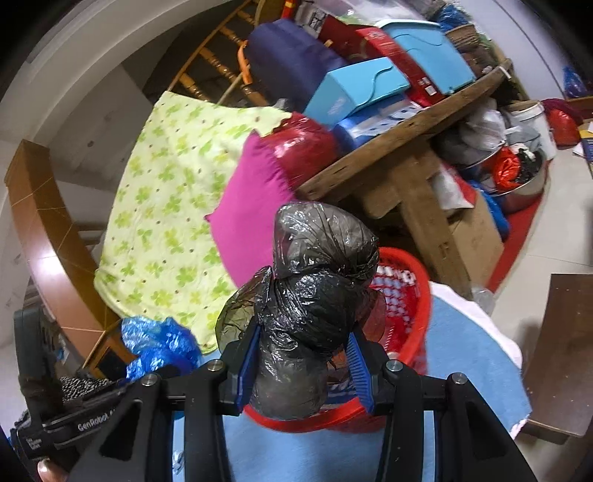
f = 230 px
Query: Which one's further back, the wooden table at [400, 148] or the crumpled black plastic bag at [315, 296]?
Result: The wooden table.
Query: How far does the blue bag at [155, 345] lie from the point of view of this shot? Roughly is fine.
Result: Roughly 177 millimeters.
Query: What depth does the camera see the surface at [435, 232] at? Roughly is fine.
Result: Roughly 490 millimeters.
